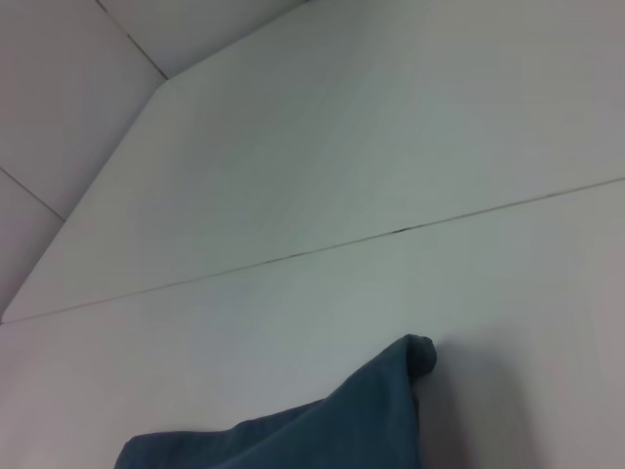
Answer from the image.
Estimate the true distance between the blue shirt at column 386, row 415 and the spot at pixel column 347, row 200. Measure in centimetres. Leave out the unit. 23.8
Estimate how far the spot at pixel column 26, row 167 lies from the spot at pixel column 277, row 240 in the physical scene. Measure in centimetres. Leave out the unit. 65.1
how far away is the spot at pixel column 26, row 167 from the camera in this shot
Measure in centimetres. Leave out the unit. 101.8
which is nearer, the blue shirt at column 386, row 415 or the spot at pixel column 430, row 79 blue shirt at column 386, row 415
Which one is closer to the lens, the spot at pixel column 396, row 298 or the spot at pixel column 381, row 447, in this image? spot at pixel column 381, row 447
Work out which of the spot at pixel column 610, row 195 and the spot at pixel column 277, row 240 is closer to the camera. spot at pixel column 610, row 195
